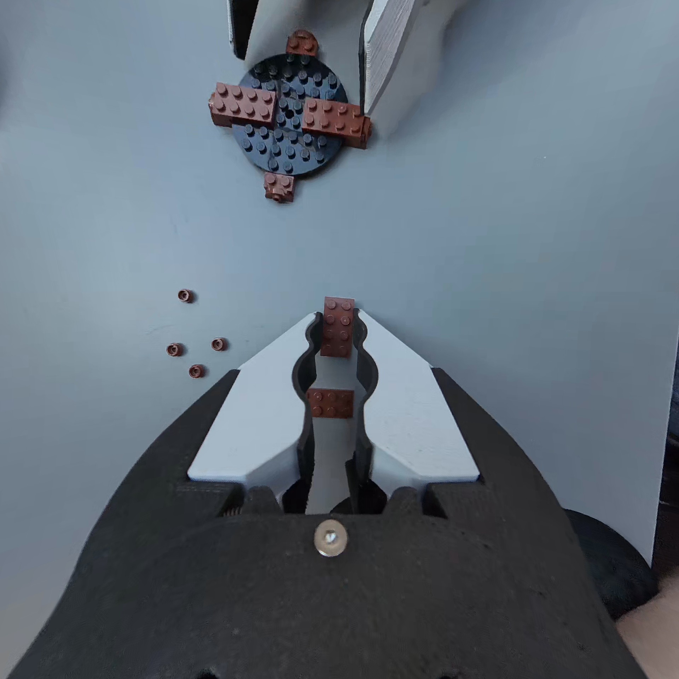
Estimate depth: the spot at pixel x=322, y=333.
0.141 m, roughly.
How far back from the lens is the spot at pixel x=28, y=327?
Its depth is about 0.167 m.
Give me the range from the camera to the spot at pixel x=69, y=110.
About 0.163 m from the camera.
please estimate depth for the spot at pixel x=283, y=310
The camera is 0.164 m from the spot at pixel x=283, y=310.
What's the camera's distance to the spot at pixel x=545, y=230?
0.159 m or so.
